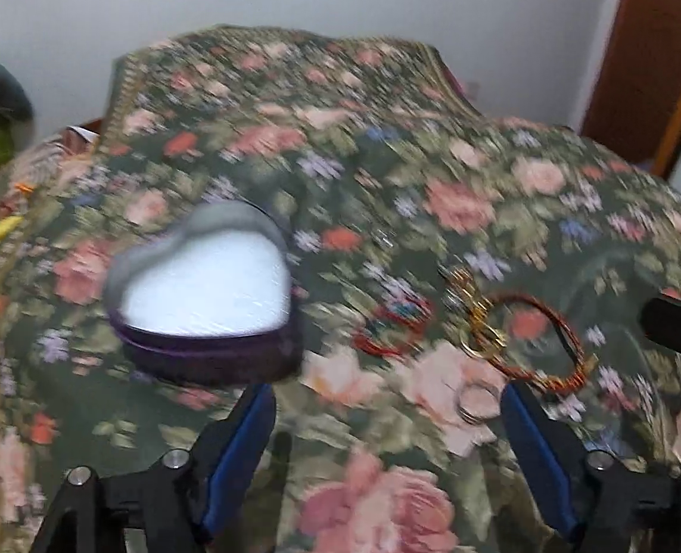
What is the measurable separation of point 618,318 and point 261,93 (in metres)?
0.593

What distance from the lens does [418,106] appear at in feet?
2.144

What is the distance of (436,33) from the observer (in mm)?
1378

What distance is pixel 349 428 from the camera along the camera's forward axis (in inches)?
5.52

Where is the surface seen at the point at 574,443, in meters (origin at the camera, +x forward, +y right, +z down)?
(0.071, 0.058, 0.042)

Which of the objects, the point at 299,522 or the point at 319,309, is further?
the point at 319,309

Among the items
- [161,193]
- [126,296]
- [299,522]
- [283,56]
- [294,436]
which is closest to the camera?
[299,522]

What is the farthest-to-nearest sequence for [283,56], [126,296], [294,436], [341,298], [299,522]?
1. [283,56]
2. [341,298]
3. [126,296]
4. [294,436]
5. [299,522]

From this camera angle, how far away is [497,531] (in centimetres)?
10.0

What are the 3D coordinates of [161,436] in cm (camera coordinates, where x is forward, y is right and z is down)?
(12.9, -7.7, 6.4)

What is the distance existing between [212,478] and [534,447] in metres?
0.080

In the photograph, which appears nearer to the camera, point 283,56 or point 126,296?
point 126,296

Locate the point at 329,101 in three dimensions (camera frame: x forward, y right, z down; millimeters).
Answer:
(438, -20, -226)

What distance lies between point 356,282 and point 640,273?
0.162 metres

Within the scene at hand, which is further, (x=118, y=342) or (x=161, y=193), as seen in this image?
(x=161, y=193)

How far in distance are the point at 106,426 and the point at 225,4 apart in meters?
1.533

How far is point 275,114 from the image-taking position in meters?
0.314

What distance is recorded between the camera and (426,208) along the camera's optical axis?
24.9cm

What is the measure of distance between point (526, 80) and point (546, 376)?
6.802 ft

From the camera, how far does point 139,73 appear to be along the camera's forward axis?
53.3cm

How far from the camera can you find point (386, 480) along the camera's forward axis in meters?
0.123

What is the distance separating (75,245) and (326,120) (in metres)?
0.231

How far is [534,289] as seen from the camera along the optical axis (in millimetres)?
184
